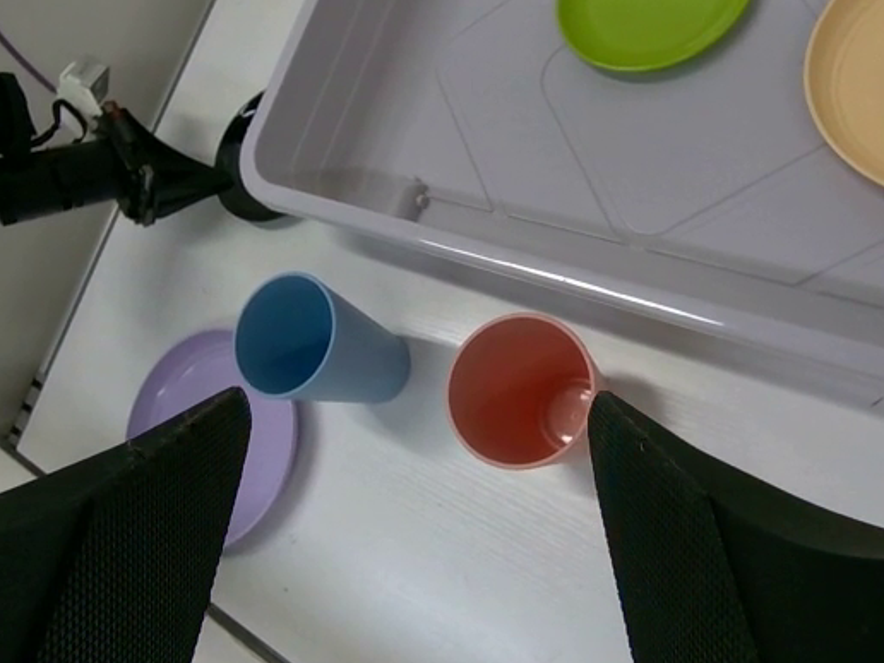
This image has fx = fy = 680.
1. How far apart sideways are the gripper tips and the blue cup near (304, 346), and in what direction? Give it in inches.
left 4.1 inches
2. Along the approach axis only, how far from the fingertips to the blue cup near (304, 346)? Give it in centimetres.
about 23.8 centimetres
